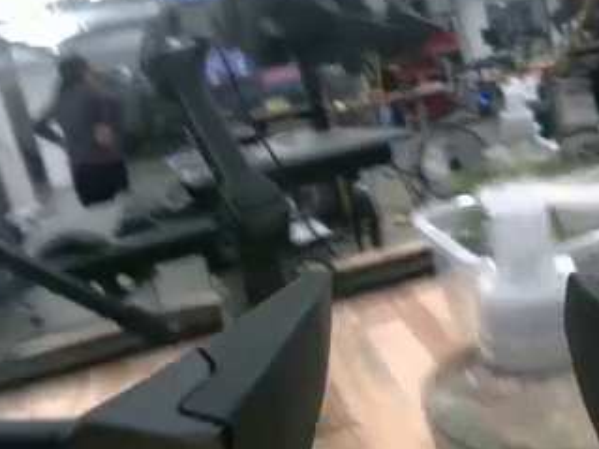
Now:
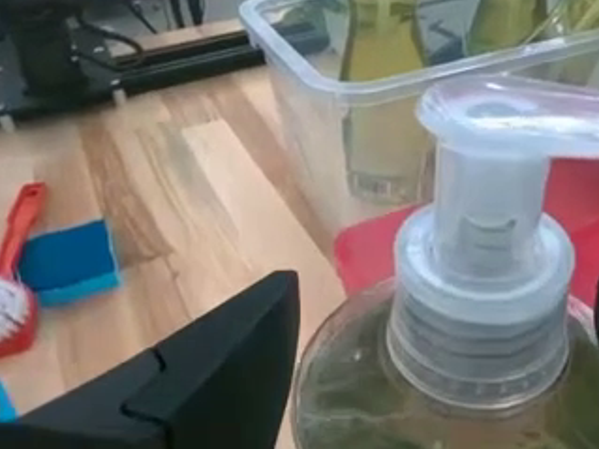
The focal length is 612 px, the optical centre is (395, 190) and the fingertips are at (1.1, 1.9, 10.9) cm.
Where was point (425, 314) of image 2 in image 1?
[493, 312]
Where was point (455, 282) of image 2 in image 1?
[507, 291]
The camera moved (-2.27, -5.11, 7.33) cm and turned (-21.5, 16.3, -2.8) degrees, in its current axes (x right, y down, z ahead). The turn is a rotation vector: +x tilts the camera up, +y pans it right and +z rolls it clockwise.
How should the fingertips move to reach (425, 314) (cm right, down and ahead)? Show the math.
In image 1: (493, 312)
Lens distortion: small
Without the rotation = (493, 312) rotated by (21.5, -16.3, 2.8) degrees = (315, 78)
Parallax in y = 78 - 314 = -236 px
Pixels from centre = 78 - 190 = -112 px
Depth = (focal length * move down - pixels from centre * move ahead) / parallax = (612 * (-5.11) - (-112) * 7.33) / (-236) = (-3127.32 - (-820.96)) / (-236) = -2306.36 / (-236) = 9.8 cm
Right of the camera = (x - centre x) * depth / focal length = (425 - 395) * 9.8 / 612 = 0.5 cm
Down from the camera = (y - centre y) * depth / focal length = (314 - 190) * 9.8 / 612 = 2.0 cm
From the fingertips = (right, down, depth) - fingertips = (0.5, 2.0, 9.8) - (1.1, 1.9, 10.9) = (-0.6, 0.1, -1.1) cm
Would the fingertips close on that exact spot? yes
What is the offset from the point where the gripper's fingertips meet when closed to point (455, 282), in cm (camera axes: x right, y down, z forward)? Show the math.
In image 1: (507, 291)
Lens distortion: small
Without the rotation = (507, 291) rotated by (21.5, -16.3, 2.8) degrees = (330, 58)
Parallax in y = 58 - 282 = -224 px
Pixels from centre = 58 - 190 = -132 px
Depth = (focal length * move down - pixels from centre * move ahead) / parallax = (612 * (-5.11) - (-132) * 7.33) / (-224) = (-3127.32 - (-967.56)) / (-224) = -2159.76 / (-224) = 9.6 cm
Right of the camera = (x - centre x) * depth / focal length = (455 - 395) * 9.6 / 612 = 0.9 cm
Down from the camera = (y - centre y) * depth / focal length = (282 - 190) * 9.6 / 612 = 1.4 cm
From the fingertips = (right, down, depth) - fingertips = (0.9, 1.4, 9.6) - (1.1, 1.9, 10.9) = (-0.2, -0.5, -1.3) cm
Would the fingertips close on that exact spot? yes
